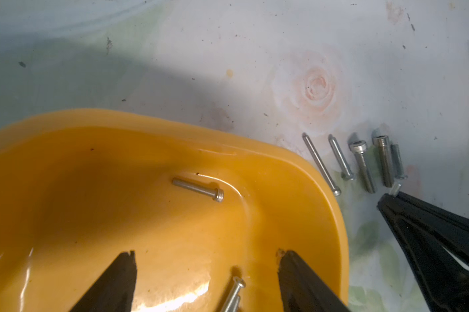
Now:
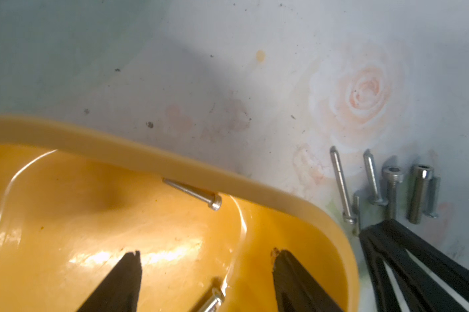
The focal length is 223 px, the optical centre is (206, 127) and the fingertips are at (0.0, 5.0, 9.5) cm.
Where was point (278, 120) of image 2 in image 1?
[254, 118]
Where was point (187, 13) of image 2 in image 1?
[169, 51]
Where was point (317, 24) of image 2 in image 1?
[266, 44]
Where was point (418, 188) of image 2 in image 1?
[383, 156]
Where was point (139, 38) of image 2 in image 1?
[137, 75]
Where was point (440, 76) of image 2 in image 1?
[369, 66]
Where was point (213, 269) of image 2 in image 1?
[230, 260]
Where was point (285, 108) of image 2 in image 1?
[258, 109]
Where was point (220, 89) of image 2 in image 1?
[205, 102]
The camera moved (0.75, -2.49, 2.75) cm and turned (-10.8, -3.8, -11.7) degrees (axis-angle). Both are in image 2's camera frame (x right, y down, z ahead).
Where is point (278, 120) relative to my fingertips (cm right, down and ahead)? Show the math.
Match in image 1: (254, 118)
Lens distortion: small
Without the rotation = (254, 118) rotated by (10.8, 3.8, 11.7) degrees = (276, 87)
Disparity in y = 87 − 120 = -33 px
Pixels from centre = 87 − 127 = -40 px
Depth = (focal length × move down − pixels from centre × move ahead) / disparity = (223 × (-2.49) − (-40) × 2.75) / (-33) = (-555.27 − (-110)) / (-33) = -445.27 / (-33) = 13.5 cm
Right of the camera = (x − centre x) × depth / focal length = (278 − 206) × 13.5 / 223 = 4.4 cm
Down from the camera = (y − centre y) × depth / focal length = (120 − 127) × 13.5 / 223 = -0.4 cm
Offset = (right, down, depth) − fingertips = (4.4, -0.4, 13.5) − (0.0, 5.0, 9.5) = (4.4, -5.4, 4.0) cm
Between the fingers? no
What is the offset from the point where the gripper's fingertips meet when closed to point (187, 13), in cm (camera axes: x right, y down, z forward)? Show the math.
Match in image 1: (169, 51)
Lens distortion: small
Without the rotation = (169, 51) rotated by (10.8, 3.8, 11.7) degrees = (203, -4)
Disparity in y = -4 − 13 = -17 px
Pixels from centre = -4 − 127 = -131 px
Depth = (focal length × move down − pixels from centre × move ahead) / disparity = (223 × (-2.49) − (-131) × 2.75) / (-17) = (-555.27 − (-360.25)) / (-17) = -195.02 / (-17) = 11.5 cm
Right of the camera ≈ -1.0 cm
Down from the camera ≈ -5.6 cm
Offset = (right, down, depth) − fingertips = (-1.0, -5.6, 11.5) − (0.0, 5.0, 9.5) = (-1.0, -10.6, 2.0) cm
Between the fingers? no
